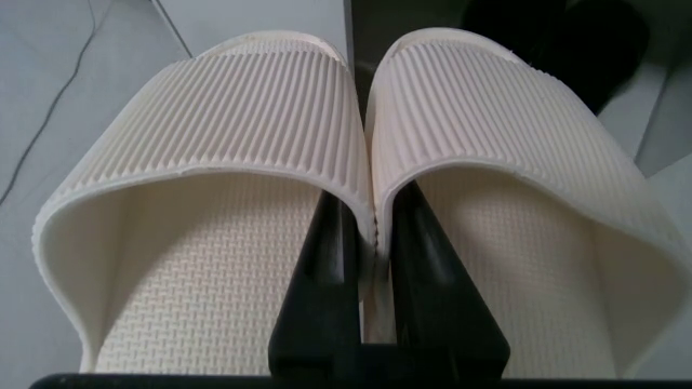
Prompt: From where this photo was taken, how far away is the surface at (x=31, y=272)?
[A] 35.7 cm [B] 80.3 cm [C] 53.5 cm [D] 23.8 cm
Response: B

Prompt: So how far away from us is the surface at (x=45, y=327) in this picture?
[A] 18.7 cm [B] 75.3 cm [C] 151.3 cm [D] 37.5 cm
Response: B

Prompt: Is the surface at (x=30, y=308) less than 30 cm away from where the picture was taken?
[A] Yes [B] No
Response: B

